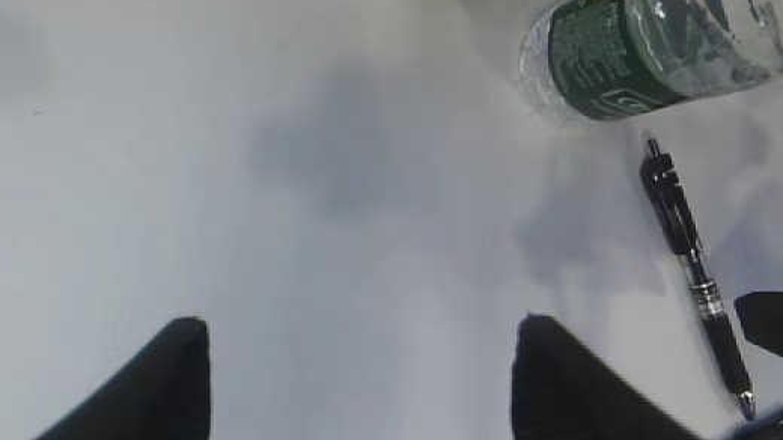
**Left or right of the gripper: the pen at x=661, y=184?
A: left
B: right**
B

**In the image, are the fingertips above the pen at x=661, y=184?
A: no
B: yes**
A

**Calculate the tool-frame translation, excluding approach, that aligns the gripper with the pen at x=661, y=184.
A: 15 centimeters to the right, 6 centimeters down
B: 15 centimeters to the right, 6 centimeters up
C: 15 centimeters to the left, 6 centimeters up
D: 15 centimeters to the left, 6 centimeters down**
A

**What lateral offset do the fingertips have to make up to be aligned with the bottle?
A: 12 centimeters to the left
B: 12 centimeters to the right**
B

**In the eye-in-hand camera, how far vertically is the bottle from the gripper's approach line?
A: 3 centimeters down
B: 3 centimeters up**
B

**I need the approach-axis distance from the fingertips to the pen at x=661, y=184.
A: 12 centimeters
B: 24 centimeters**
B

